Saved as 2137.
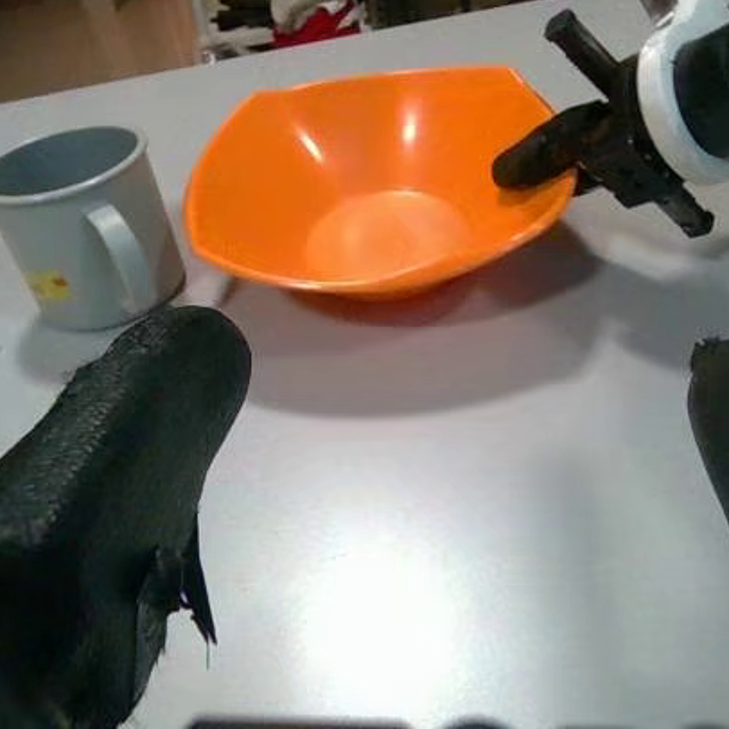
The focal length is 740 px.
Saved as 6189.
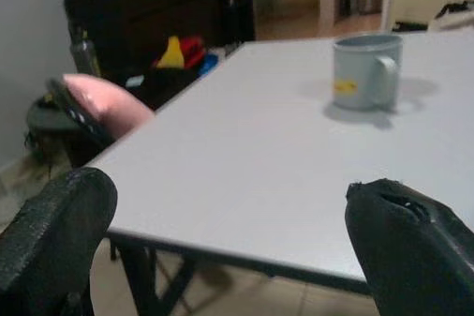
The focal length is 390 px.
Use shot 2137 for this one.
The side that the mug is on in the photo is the left.
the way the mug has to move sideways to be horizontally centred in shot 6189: left.
